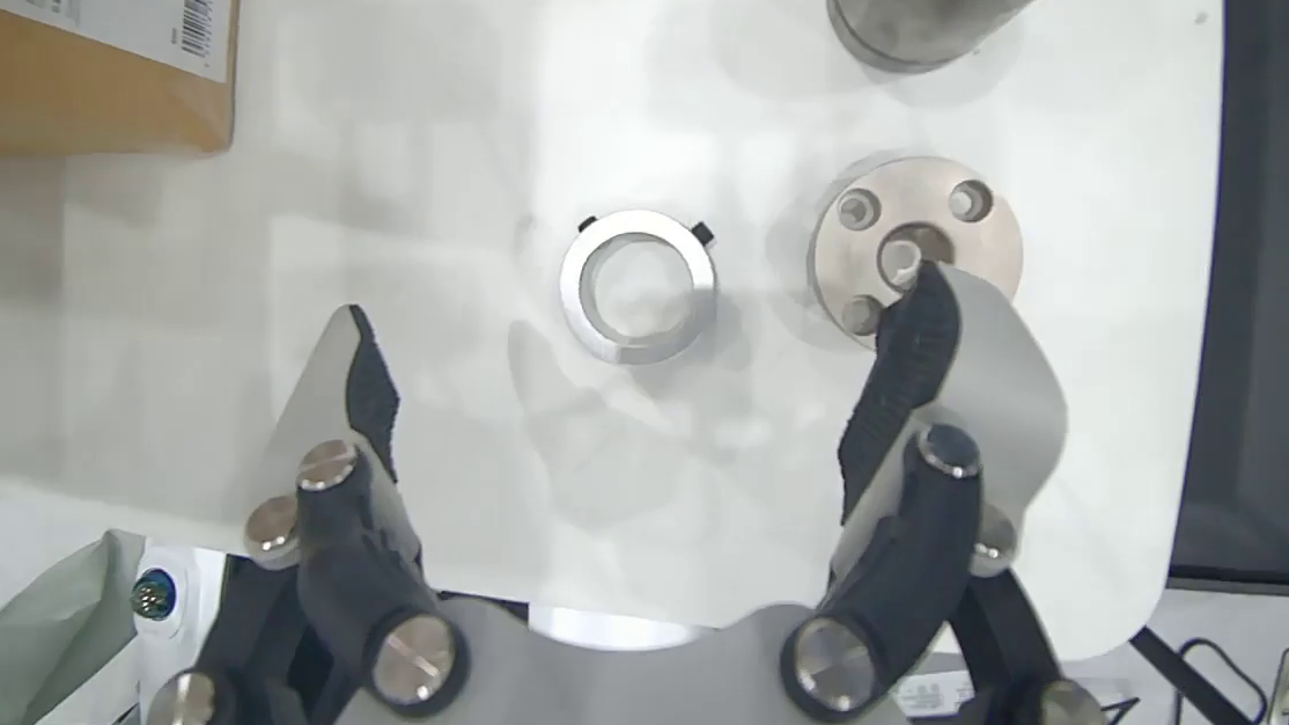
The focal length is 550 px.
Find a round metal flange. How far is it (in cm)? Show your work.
Location: (910, 212)
Edges: (811, 281), (1009, 206)
Span in pixels = √((1009 − 811)² + (281 − 206)²) = 212 px
Real span ≈ 5.8 cm
Distance = focal length × real span ÷ span in pixels = 550 × 5.8 ÷ 212 = 15.0 cm
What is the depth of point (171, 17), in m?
0.176
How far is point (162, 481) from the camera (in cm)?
22.4
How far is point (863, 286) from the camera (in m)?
0.157
